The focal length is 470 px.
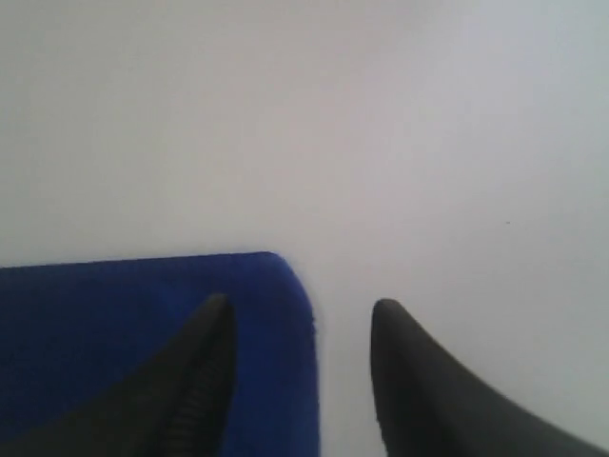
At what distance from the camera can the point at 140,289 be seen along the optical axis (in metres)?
0.18

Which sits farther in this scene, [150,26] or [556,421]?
[150,26]

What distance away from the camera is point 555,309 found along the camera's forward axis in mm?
211

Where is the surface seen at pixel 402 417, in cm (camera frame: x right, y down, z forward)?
(1.9, 4.0, 9.0)

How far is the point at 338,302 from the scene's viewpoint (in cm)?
19.7

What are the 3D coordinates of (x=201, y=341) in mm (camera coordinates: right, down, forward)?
(-20, 26, 91)

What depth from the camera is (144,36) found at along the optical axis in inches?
9.32

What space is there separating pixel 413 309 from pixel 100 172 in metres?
0.15

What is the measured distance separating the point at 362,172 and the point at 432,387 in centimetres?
15.4

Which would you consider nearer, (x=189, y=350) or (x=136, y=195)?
(x=189, y=350)

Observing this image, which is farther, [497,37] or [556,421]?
[497,37]

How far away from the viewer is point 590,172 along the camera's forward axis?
0.805 feet

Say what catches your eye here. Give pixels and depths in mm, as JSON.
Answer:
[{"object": "towel", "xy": [115, 305], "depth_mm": 181}]

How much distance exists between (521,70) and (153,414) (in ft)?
0.88

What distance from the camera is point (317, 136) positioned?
8.99 inches

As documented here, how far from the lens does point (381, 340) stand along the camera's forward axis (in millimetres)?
106

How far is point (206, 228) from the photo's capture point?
0.20m

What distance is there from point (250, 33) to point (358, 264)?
0.441 feet
